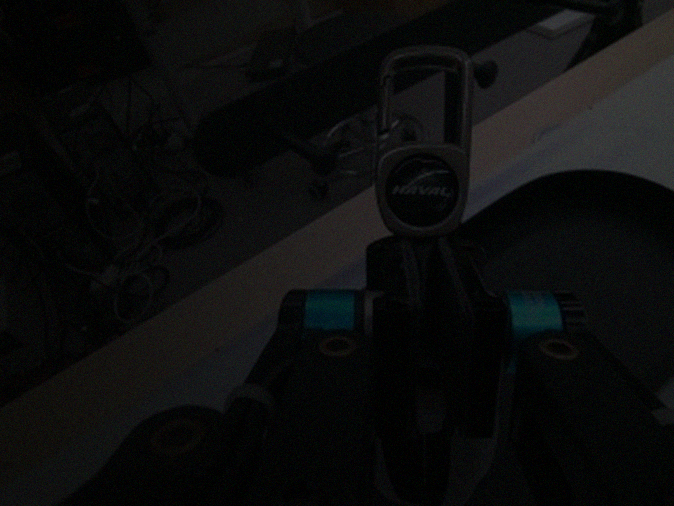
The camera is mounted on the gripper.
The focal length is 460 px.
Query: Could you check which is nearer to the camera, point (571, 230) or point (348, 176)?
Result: point (571, 230)
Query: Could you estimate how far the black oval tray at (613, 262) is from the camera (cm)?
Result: ~29.9 cm
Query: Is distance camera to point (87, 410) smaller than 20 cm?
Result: no
